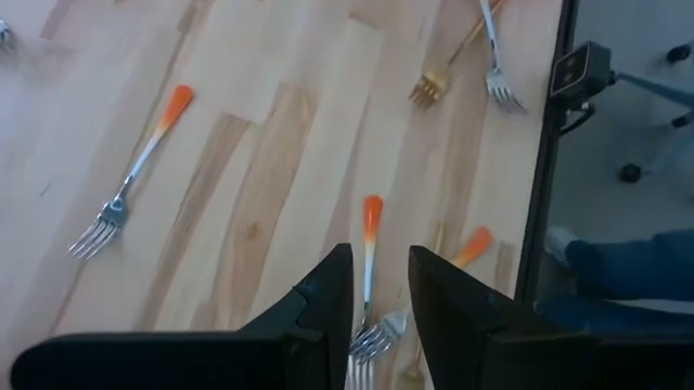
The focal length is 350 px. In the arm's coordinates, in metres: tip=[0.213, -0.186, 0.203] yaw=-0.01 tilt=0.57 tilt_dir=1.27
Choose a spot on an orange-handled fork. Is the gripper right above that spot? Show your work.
Orange-handled fork: pixel (106, 226)
Spot straight below the gripper: (319, 265)
Offset right in the image ≈ -0.181 m
Offset up in the image ≈ 0.031 m
Image right, in the arm's axes = (cos(yaw), sin(yaw)) = (cos(-0.01), sin(-0.01)) = (1.000, -0.010)
Image up, in the arm's axes = (-sin(yaw), cos(yaw)) = (0.010, 1.000)
Move = offset right × image right + offset up × image up = -0.181 × (1.000, -0.010) + 0.031 × (0.010, 1.000) = (-0.181, 0.033) m
Target = tip + move = (0.213, -0.186) + (-0.181, 0.033) = (0.032, -0.153) m
Distance to move = √((-0.181)² + 0.033²) = 0.184 m
Lined up (within 0.02 m)? 0.184 ≥ 0.02, so no
